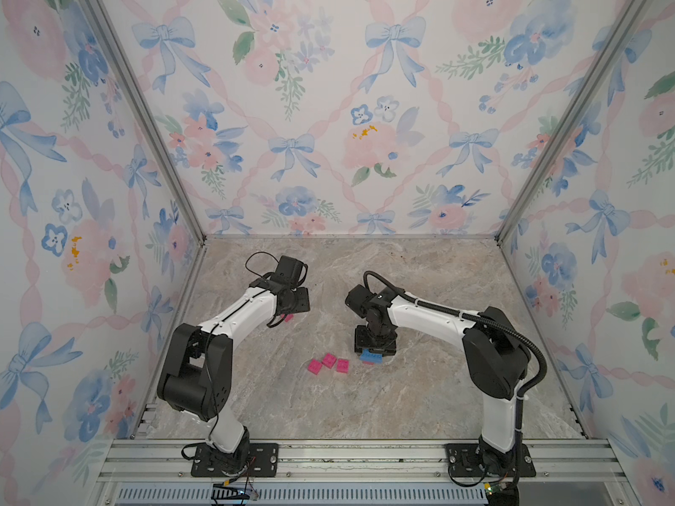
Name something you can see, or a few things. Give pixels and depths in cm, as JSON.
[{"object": "aluminium corner post", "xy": [194, 222], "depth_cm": 118.3}]
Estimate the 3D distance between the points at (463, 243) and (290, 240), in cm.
67.0
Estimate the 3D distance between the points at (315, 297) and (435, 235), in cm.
56.4
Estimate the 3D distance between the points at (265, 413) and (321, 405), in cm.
14.6
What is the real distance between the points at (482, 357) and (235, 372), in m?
0.673
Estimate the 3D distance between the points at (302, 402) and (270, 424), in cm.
9.5
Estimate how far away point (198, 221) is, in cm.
120.6
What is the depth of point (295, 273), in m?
0.753
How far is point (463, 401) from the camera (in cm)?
85.3
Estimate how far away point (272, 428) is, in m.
0.806
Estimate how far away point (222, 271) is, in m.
1.127
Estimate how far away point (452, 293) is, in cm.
107.1
